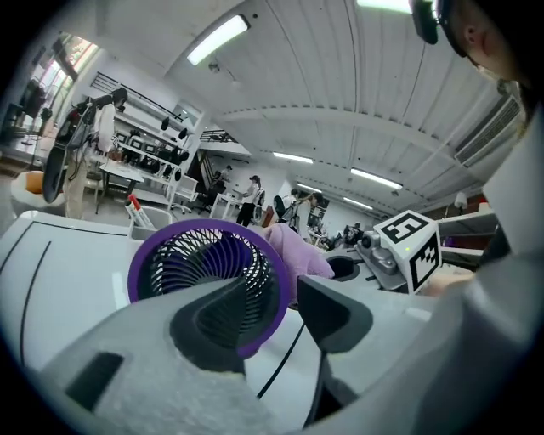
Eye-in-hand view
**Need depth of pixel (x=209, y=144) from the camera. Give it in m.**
5.263 meters

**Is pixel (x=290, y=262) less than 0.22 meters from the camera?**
Yes

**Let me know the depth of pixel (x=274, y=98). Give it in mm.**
2004 millimeters

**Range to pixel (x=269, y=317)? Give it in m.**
0.120 meters

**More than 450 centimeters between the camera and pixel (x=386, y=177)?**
No

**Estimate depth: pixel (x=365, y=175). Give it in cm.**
263.3 centimeters

